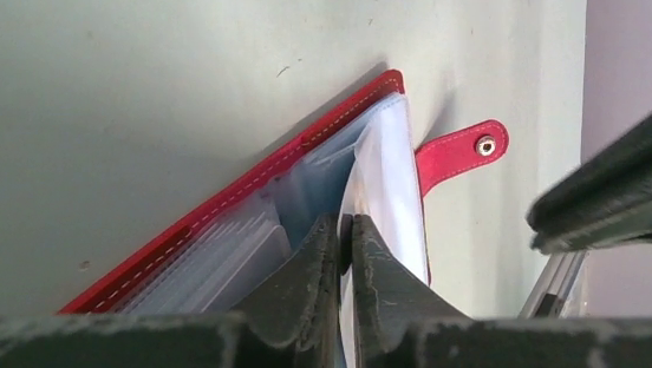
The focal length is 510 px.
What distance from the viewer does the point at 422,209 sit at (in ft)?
0.673

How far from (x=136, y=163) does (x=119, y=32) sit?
0.027 meters

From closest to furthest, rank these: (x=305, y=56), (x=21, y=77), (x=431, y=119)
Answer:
(x=21, y=77), (x=305, y=56), (x=431, y=119)

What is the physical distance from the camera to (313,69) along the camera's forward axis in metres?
0.151

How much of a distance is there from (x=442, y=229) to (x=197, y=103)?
16.0 centimetres

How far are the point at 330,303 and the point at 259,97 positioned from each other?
0.068m

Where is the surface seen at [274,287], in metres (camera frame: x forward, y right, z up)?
(0.092, -0.009, -0.018)

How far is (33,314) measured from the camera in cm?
9.6

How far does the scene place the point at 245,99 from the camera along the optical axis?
0.131m

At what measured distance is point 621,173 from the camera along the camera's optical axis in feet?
0.387

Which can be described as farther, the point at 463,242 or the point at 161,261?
the point at 463,242

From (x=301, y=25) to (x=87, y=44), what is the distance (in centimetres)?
6.4

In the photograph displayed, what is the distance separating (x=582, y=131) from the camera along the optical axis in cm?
58.4

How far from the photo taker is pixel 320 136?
0.153 meters

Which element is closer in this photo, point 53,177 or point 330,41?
point 53,177

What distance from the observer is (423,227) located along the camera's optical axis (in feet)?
0.684

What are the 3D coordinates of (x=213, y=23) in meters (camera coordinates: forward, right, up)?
(0.120, -0.027, 0.038)

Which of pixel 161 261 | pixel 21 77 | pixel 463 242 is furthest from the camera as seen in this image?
pixel 463 242

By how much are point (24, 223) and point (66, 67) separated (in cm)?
2.9

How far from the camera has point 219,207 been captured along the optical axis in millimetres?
125

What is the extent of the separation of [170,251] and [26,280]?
1.11 inches

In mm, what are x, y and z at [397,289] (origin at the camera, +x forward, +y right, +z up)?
(89, 13, -18)
